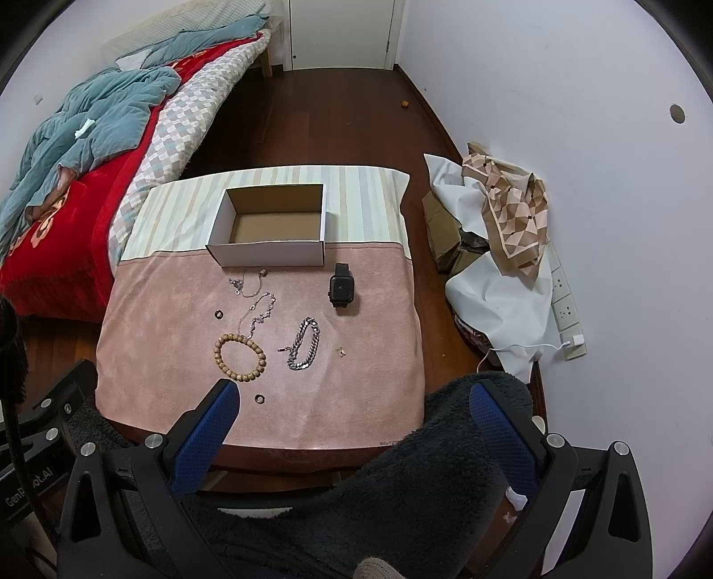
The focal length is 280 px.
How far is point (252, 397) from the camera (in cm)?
34.5
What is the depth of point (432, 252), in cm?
97.3
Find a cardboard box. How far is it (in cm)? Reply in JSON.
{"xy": [273, 226], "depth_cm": 45.1}
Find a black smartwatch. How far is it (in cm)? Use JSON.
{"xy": [342, 280], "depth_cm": 37.0}
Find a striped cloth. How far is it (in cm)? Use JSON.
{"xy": [179, 212], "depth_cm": 45.8}
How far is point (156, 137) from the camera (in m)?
0.525
